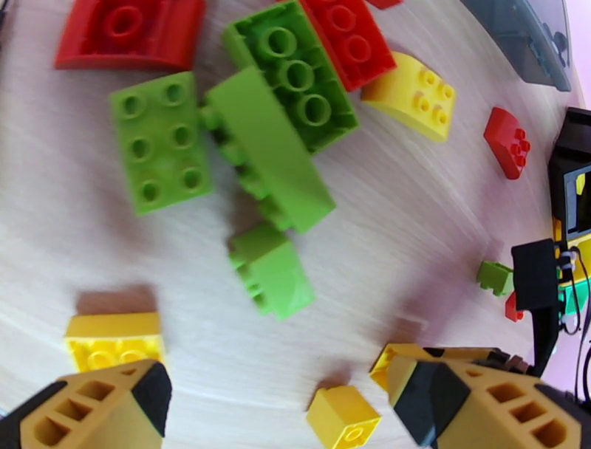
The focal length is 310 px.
farther target (pixel (146, 91), pixel (171, 266)): pixel (171, 266)
pixel (130, 312) z-depth: 130 millimetres
depth of pixel (323, 66): 115 millimetres
pixel (172, 72) camera depth: 105 millimetres
distance camera to pixel (408, 380): 161 millimetres
